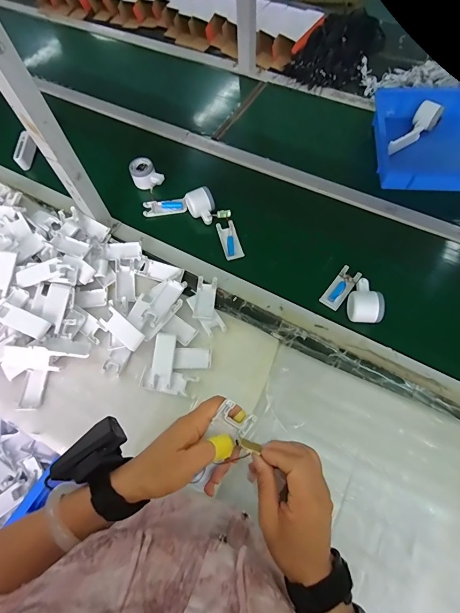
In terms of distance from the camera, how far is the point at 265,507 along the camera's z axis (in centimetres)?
31.0

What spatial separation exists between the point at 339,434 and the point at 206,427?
0.306m

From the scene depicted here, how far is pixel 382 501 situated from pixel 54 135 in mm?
812

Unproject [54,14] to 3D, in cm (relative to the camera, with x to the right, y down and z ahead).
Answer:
(-67.1, -111.7, 126.4)

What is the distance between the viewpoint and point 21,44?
125.3 centimetres

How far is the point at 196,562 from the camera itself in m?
0.278

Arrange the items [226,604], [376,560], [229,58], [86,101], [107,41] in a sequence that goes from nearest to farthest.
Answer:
[226,604] → [376,560] → [86,101] → [229,58] → [107,41]

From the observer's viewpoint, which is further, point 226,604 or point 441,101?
point 441,101

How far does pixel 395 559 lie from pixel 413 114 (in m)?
0.943

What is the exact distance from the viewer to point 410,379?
0.580 meters

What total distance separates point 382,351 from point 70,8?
161.7 centimetres

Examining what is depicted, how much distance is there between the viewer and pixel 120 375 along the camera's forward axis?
60.8cm

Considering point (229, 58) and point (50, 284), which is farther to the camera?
point (229, 58)

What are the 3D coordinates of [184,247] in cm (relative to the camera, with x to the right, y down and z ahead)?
(-10.5, -13.4, 75.7)

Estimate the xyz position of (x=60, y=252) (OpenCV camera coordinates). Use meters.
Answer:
(-0.356, -0.113, 0.693)

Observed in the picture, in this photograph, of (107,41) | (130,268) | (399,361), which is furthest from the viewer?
(107,41)

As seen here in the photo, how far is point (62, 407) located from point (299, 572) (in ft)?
1.559

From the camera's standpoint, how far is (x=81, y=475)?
315 millimetres

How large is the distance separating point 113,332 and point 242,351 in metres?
0.248

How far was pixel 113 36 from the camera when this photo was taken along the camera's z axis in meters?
1.230

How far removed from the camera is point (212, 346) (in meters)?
0.613

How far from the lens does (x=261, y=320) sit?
65.3 centimetres

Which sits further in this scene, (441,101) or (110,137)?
(110,137)
